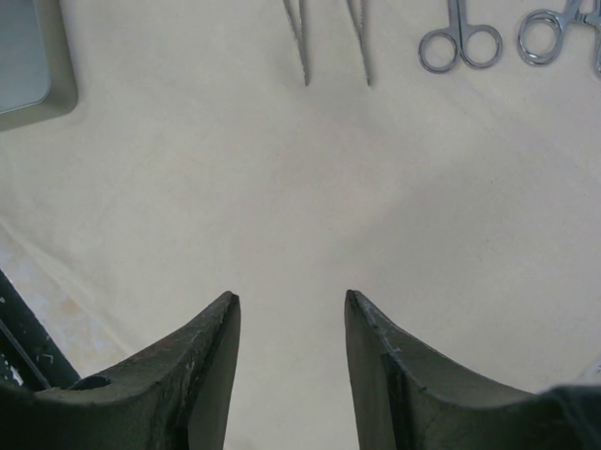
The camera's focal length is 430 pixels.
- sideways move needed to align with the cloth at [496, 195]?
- For the cloth at [496, 195]: 0.132 m to the right.
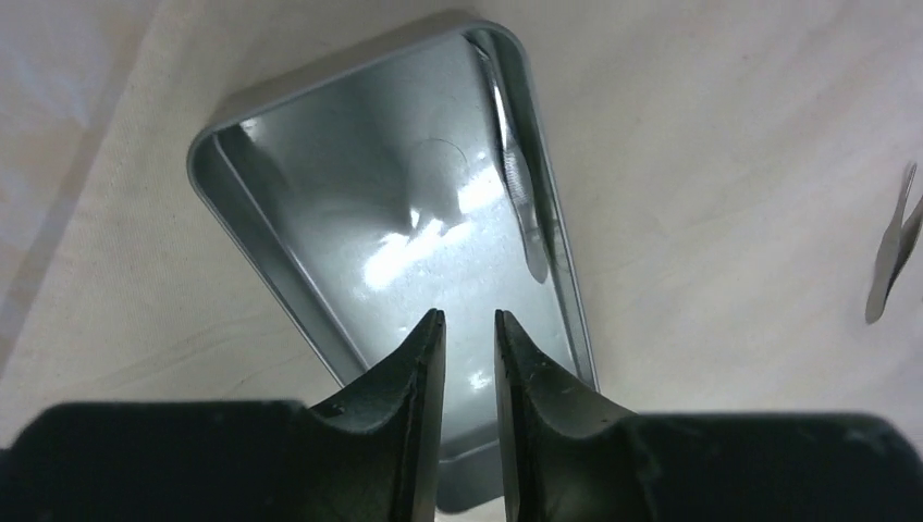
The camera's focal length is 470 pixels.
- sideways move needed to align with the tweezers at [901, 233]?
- For the tweezers at [901, 233]: 0.210 m to the right.
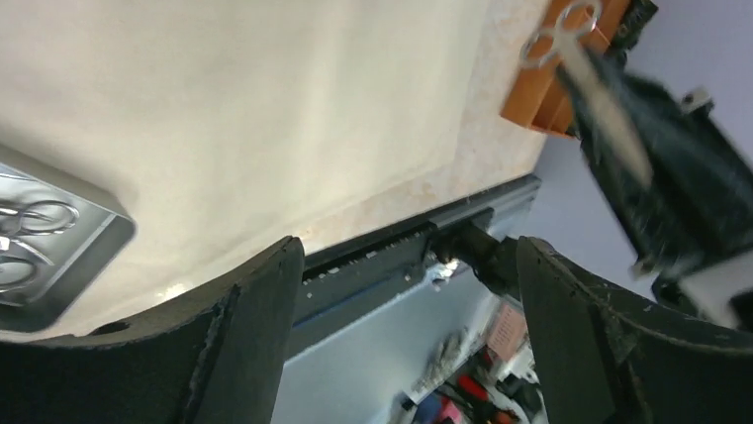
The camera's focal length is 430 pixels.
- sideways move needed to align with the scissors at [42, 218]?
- For the scissors at [42, 218]: 0.214 m to the left.
